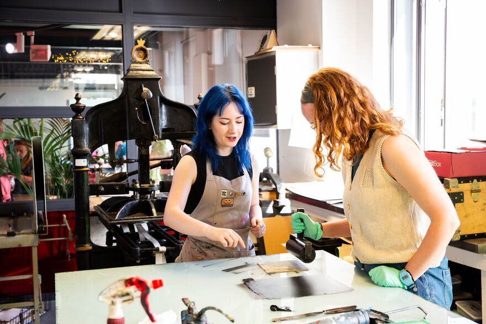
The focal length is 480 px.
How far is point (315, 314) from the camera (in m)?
1.23
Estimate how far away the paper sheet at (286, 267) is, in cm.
164.3
